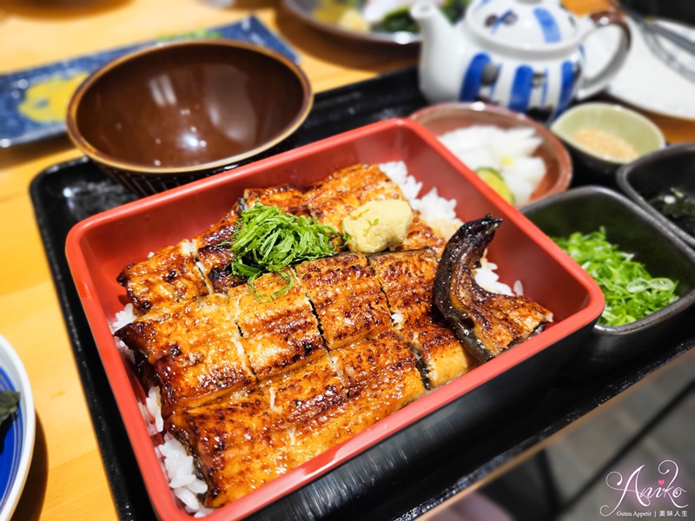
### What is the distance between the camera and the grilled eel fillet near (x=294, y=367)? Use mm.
285

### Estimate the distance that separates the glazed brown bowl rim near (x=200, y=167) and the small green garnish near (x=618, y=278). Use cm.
22.5

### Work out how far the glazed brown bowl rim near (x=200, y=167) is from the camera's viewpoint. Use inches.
13.5

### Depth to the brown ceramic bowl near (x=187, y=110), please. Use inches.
16.6

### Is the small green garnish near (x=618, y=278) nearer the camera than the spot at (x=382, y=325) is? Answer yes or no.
no

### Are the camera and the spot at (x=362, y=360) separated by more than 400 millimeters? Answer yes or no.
no

